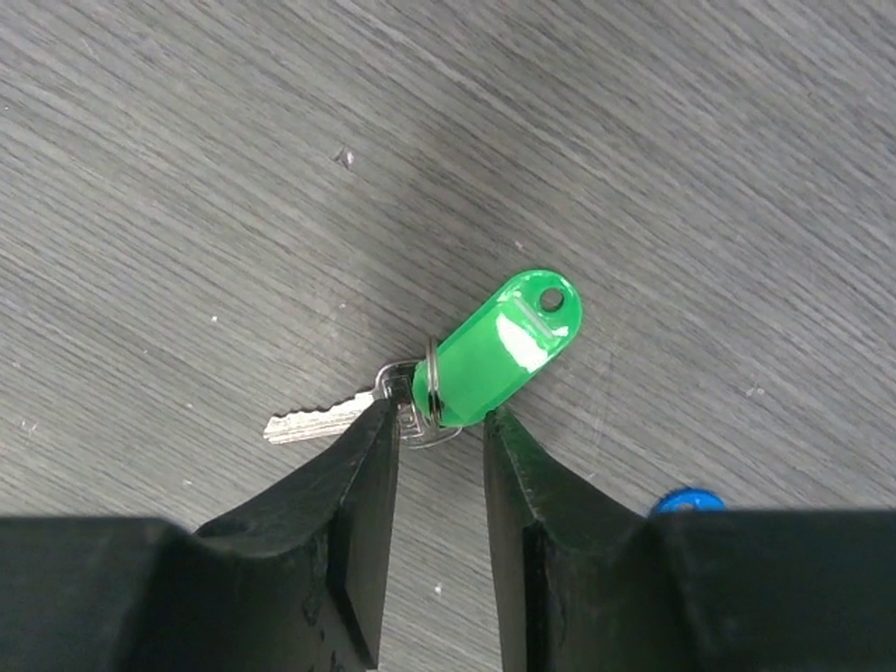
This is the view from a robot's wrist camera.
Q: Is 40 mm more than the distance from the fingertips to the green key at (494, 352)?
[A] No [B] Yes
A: [B] Yes
